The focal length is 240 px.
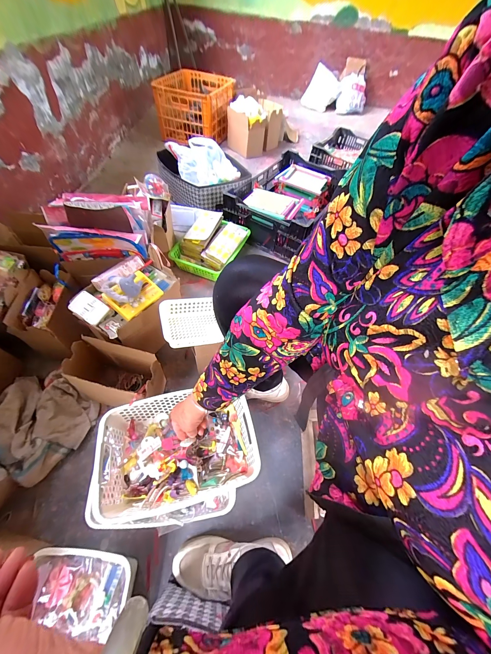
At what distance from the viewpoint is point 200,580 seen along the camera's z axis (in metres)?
0.468

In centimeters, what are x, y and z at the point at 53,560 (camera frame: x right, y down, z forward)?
(-35.4, 43.1, 44.4)

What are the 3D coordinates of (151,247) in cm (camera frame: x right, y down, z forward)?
(-30.5, -25.9, 78.6)

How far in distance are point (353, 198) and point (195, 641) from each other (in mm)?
305

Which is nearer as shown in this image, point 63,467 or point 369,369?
point 369,369

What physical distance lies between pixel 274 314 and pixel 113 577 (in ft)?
1.828

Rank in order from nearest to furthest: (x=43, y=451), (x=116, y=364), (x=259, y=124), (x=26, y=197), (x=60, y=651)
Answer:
1. (x=60, y=651)
2. (x=43, y=451)
3. (x=116, y=364)
4. (x=26, y=197)
5. (x=259, y=124)

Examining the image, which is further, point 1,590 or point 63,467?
point 63,467

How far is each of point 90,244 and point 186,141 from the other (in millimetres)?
1783

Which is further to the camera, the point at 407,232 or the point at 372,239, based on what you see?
the point at 372,239

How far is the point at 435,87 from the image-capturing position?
13.3 cm

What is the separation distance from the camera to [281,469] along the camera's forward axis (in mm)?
630

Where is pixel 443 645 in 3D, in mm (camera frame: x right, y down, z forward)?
(120, 193, 146)

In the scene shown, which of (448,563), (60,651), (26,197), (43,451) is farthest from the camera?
(26,197)

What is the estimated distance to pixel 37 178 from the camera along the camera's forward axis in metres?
1.047

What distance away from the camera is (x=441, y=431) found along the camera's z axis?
0.155m

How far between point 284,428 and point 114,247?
69.3cm

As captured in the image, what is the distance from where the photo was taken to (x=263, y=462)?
2.082ft

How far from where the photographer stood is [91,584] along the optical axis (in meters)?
0.424

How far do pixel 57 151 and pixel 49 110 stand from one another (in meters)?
0.169

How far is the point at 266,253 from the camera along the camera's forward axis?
1125mm

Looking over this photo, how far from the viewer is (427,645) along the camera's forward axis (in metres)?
0.143

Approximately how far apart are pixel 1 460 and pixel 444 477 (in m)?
0.802
